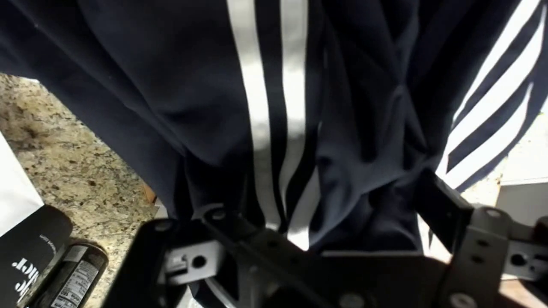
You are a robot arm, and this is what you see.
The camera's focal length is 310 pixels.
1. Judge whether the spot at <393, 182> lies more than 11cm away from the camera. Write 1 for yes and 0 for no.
1
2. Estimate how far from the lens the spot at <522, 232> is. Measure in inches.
approximately 4.5in
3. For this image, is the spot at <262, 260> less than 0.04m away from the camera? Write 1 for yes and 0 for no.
0
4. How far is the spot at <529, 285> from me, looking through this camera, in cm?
approximately 11.4cm
